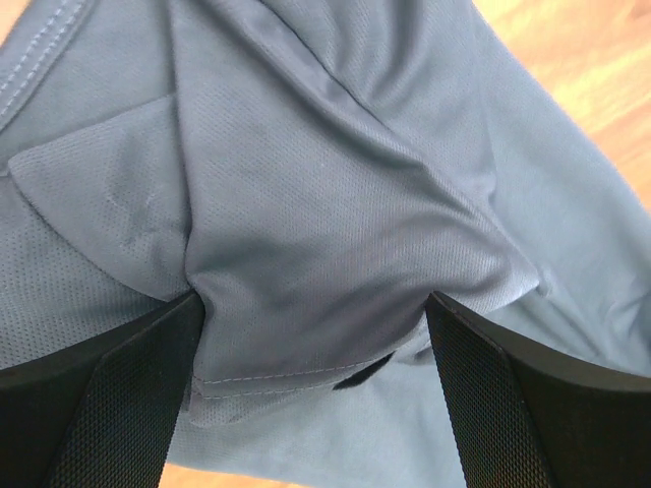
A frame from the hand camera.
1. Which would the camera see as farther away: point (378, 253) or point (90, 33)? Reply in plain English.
Between point (90, 33) and point (378, 253), the one that lies farther from the camera is point (378, 253).
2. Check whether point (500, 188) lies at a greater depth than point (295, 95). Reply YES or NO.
YES.
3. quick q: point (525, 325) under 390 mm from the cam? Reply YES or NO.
YES.
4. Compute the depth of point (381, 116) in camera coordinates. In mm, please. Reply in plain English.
Along the camera's viewing axis, point (381, 116) is 154 mm out.
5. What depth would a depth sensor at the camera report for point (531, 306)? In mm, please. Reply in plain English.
Point (531, 306) has a depth from the camera of 223 mm.
